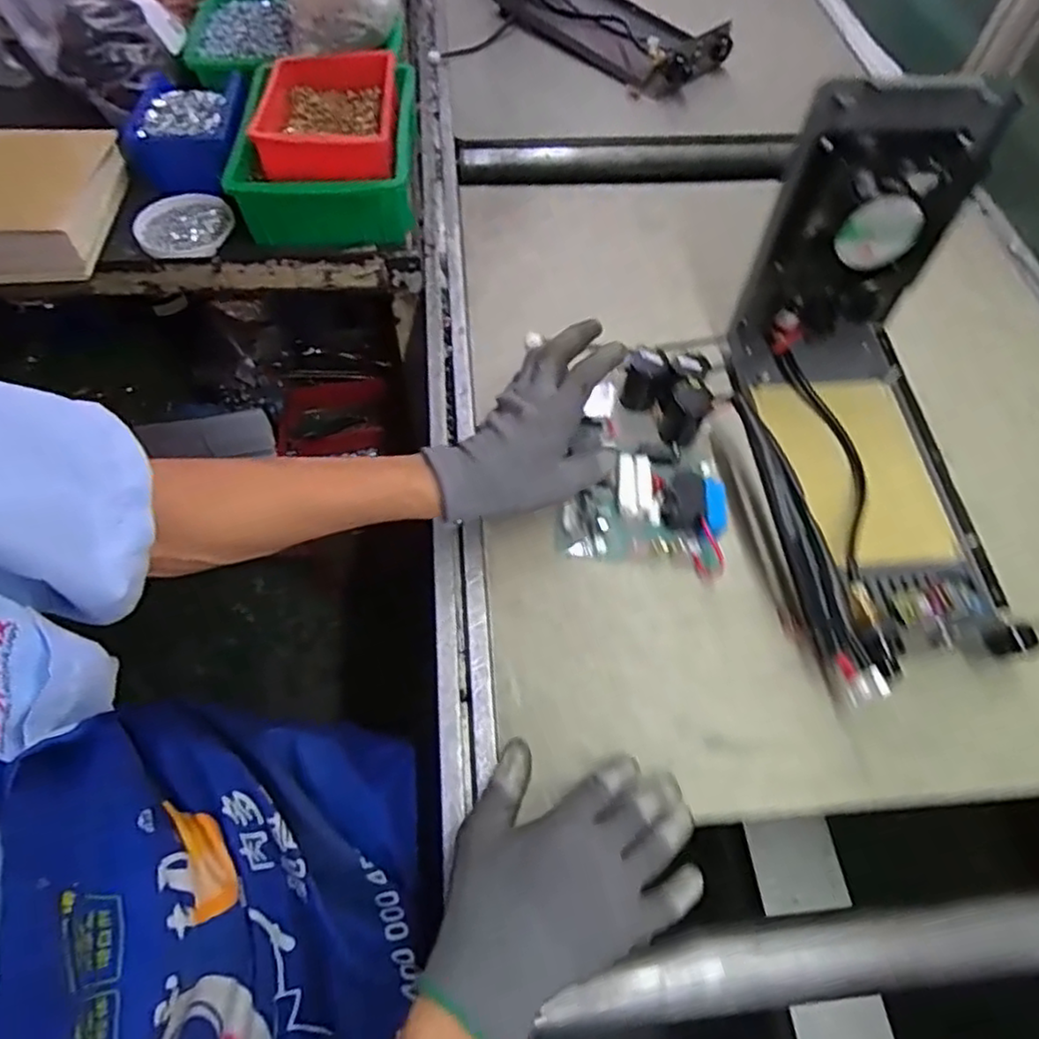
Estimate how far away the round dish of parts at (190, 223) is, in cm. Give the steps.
Edges: (131, 230), (235, 224)
Real span ≈ 11.0 cm
Span in pixels = √((235 - 131)² + (230 - 224)²) = 104 px
Focal length ≈ 680 px
Distance from the camera = focal length · real span / span in pixels = 680 · 11.0 / 104 = 71.9 cm
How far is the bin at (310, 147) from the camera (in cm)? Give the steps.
Edges: (246, 129), (396, 128)
Real span ≈ 15.8 cm
Span in pixels = √((396 - 246)² + (129 - 128)²) = 150 px
Distance from the camera = focal length · real span / span in pixels = 680 · 15.8 / 150 = 71.6 cm
